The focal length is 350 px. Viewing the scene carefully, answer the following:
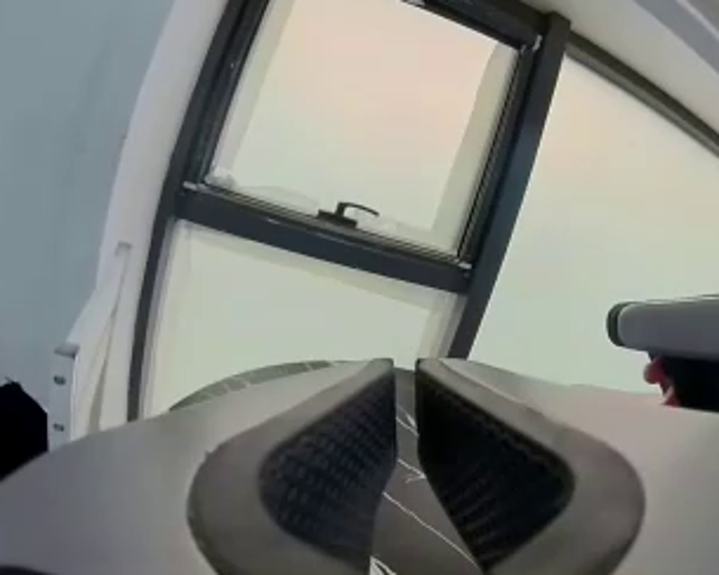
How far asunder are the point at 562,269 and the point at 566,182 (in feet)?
1.050

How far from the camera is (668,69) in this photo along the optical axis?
78.0 centimetres

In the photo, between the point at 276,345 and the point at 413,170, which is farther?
the point at 276,345

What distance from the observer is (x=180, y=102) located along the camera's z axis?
742 millimetres

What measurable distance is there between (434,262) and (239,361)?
0.678 meters

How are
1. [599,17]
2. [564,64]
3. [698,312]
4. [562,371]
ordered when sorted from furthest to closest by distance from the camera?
[562,371] → [564,64] → [599,17] → [698,312]

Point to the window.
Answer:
(371, 128)

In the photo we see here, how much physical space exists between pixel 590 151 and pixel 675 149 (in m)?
0.523

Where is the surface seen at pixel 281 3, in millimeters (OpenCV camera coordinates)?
(-253, -779, 796)

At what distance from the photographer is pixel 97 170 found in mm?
591

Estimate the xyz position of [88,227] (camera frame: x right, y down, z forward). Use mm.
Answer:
(-530, -87, 622)

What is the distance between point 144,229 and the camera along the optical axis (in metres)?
0.832

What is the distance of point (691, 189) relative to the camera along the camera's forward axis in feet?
3.785

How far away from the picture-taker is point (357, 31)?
0.845m

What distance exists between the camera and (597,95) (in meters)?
0.966

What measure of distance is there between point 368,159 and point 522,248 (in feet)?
1.955

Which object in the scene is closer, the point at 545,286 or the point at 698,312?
the point at 698,312

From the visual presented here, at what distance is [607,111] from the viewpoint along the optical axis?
0.991 meters
